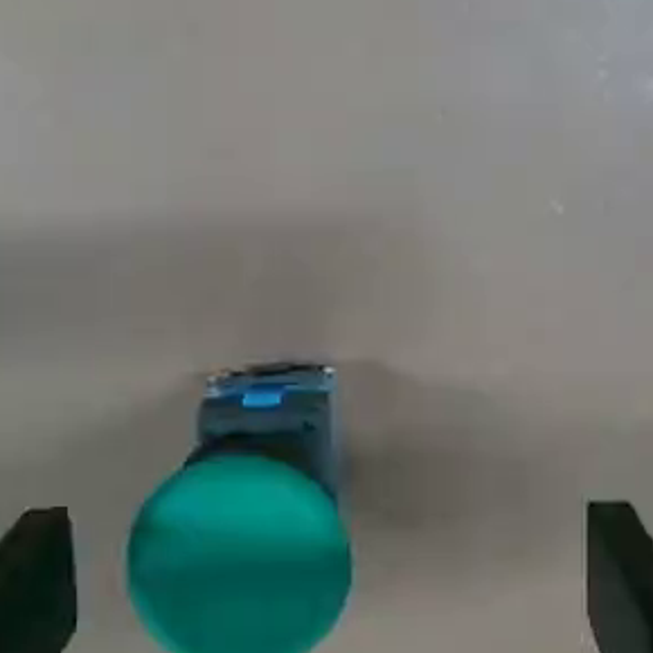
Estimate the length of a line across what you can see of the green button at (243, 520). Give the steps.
True size ≈ 3.8 cm
Edge pixels: (128, 532), (343, 511)
Size in the image = √((343 − 128)² + (532 − 511)²) = 216 px
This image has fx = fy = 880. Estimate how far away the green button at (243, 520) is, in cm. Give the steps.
Distance from the camera = focal length × true size ÷ size in the image = 880 × 3.8 ÷ 216 = 15.5 cm
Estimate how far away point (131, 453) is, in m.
0.22
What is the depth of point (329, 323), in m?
0.22
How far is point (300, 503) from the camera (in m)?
0.15
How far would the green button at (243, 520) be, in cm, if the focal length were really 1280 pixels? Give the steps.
Distance from the camera = focal length × true size ÷ size in the image = 1280 × 3.8 ÷ 216 = 22.5 cm
